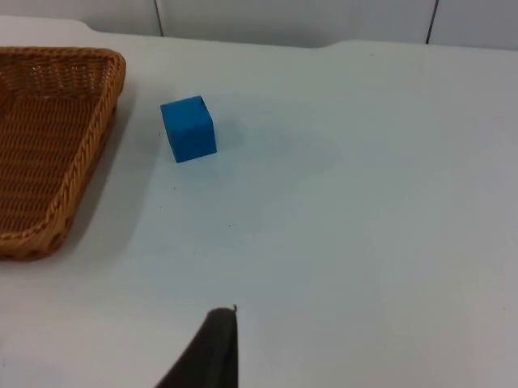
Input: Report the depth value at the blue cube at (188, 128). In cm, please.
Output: 53.5 cm
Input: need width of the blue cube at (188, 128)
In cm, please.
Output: 5.2 cm
